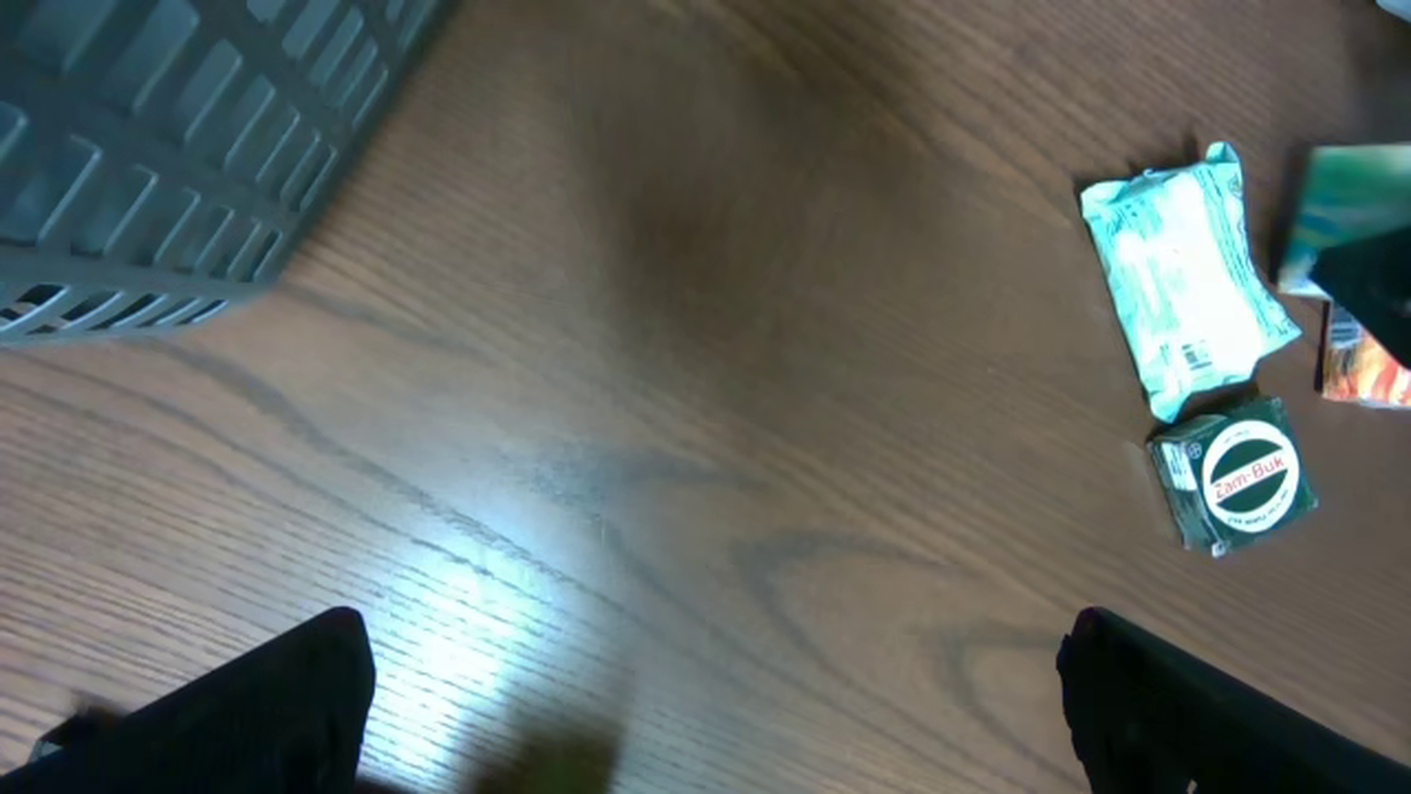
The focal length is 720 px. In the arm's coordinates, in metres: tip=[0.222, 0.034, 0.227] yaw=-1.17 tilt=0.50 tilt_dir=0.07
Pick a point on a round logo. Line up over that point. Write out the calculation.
Round logo: pixel (1251, 459)
Going straight down, the gripper lands at: (618, 476)
Error right in the picture ≈ 0.312 m
Error up in the picture ≈ 0.009 m
Picture right, in the arm's axes = (cos(yaw), sin(yaw)) = (cos(-1.17), sin(-1.17)) = (0.390, -0.921)
Picture up, in the arm's axes = (-sin(yaw), cos(yaw)) = (0.921, 0.390)
Move = error right × picture right + error up × picture up = 0.312 × (0.390, -0.921) + 0.009 × (0.921, 0.390) = (0.130, -0.284) m
Goal = tip + move = (0.222, 0.034) + (0.130, -0.284) = (0.352, -0.250) m
Length of the move = √(0.130² + (-0.284)²) = 0.312 m
Already lined up (within 0.02 m)? 0.312 ≥ 0.02, so no
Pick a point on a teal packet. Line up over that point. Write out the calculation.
Teal packet: pixel (1202, 318)
Going straight down, the gripper lands at: (618, 476)
Error right in the picture ≈ 0.275 m
Error up in the picture ≈ 0.078 m
Picture right, in the arm's axes = (cos(yaw), sin(yaw)) = (cos(-1.17), sin(-1.17)) = (0.390, -0.921)
Picture up, in the arm's axes = (-sin(yaw), cos(yaw)) = (0.921, 0.390)
Move = error right × picture right + error up × picture up = 0.275 × (0.390, -0.921) + 0.078 × (0.921, 0.390) = (0.179, -0.223) m
Goal = tip + move = (0.222, 0.034) + (0.179, -0.223) = (0.401, -0.189) m
Length of the move = √(0.179² + (-0.223)²) = 0.286 m
Already lined up (within 0.02 m)? 0.286 ≥ 0.02, so no
